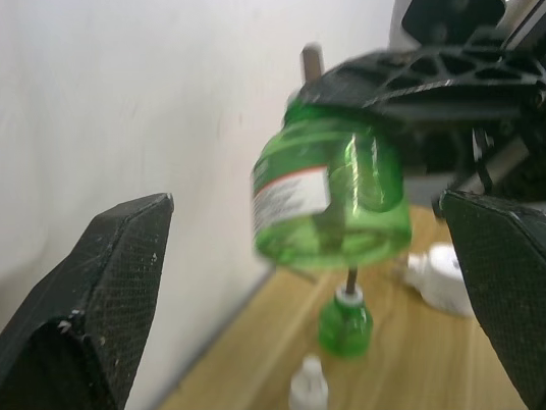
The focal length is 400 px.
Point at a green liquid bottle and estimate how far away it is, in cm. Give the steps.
Position in the image: (329, 199)
Edge pixels: (330, 108), (333, 266)
Size in the image = sqrt((333 - 330)**2 + (266 - 108)**2) = 158 px
Physical size ~ 4.4 cm
Depth = focal length * physical size / size in the image = 400 * 4.4 / 158 = 11.1 cm
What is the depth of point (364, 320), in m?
0.319
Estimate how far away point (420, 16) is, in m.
0.166
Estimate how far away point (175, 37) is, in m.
0.218
